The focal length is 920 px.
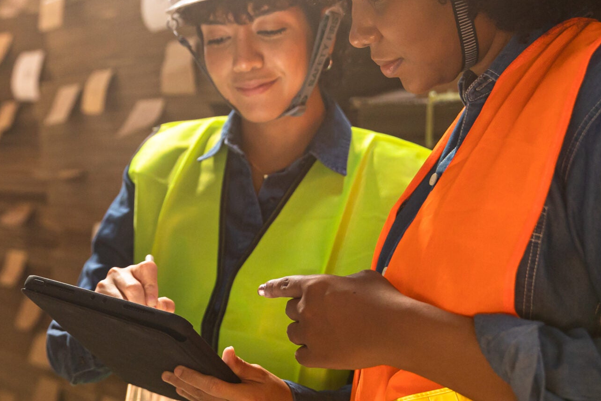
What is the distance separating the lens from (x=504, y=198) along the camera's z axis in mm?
1175

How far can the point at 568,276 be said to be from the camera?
1.19 meters

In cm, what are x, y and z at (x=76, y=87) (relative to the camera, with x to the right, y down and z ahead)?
(-103, -52, 416)

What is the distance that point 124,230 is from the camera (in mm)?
2070

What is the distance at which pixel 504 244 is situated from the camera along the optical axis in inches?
45.8

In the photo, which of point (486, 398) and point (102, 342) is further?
point (102, 342)

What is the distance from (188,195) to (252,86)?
0.28m

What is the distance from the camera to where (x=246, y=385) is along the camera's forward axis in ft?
5.27

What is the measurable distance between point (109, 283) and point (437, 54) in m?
0.78

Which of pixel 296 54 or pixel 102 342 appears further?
pixel 296 54

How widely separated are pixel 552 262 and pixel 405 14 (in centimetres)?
44

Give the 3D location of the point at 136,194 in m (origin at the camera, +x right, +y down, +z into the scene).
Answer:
(-0.37, -0.01, 2.05)

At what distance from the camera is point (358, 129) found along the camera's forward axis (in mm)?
2092

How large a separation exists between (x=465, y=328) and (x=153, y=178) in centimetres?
105

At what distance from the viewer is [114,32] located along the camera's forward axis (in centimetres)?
392

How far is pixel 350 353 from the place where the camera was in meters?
1.25

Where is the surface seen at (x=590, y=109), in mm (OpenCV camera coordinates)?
(352, -112, 1163)

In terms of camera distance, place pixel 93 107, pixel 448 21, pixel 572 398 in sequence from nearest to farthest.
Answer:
pixel 572 398, pixel 448 21, pixel 93 107

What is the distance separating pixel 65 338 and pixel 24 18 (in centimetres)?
321

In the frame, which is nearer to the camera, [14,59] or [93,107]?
[93,107]

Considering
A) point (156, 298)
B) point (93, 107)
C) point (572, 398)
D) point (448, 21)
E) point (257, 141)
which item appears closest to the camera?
point (572, 398)

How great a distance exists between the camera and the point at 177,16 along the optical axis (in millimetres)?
2236

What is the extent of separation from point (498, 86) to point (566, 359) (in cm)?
38
